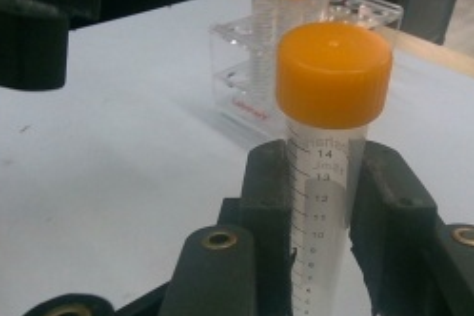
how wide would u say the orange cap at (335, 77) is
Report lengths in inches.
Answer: It's about 0.7 inches across.
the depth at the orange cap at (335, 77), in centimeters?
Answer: Roughly 6.1 centimeters.
